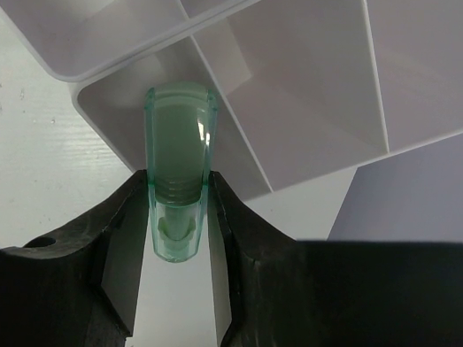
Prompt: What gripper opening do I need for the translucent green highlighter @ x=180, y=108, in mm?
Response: about 25 mm

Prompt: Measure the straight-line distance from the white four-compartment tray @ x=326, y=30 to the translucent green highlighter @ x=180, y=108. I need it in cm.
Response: about 7 cm

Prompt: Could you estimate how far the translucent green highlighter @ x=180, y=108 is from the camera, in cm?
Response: about 13 cm

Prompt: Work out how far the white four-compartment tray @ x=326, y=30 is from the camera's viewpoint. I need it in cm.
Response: about 14 cm

